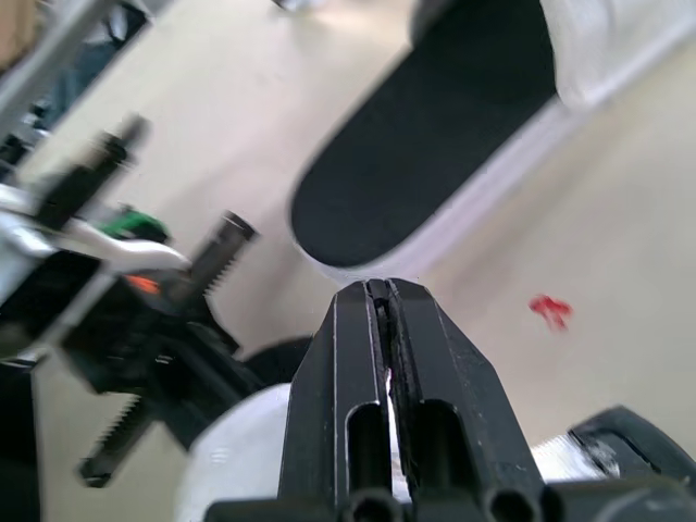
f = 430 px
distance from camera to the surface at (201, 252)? About 18.4 cm.
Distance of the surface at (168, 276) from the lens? About 18.5 cm.
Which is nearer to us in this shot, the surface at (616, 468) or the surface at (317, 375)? The surface at (317, 375).
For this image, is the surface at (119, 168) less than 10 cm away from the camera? No.
